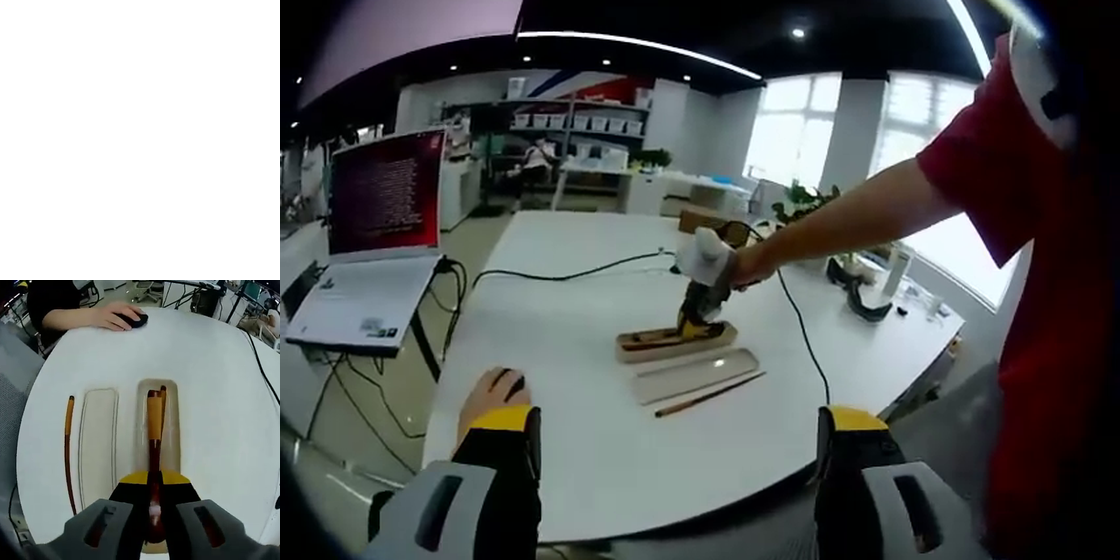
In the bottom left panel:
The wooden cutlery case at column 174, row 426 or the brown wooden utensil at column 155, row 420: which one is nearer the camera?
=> the brown wooden utensil
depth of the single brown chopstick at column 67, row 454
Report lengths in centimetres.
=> about 15.4 cm
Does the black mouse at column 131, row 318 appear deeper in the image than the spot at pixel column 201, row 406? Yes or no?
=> yes
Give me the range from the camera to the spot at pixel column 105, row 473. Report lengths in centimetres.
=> about 14.4 cm
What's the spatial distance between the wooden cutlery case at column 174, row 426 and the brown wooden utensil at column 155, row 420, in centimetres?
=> about 3.8 cm
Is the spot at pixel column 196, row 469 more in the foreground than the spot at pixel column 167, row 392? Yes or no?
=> yes
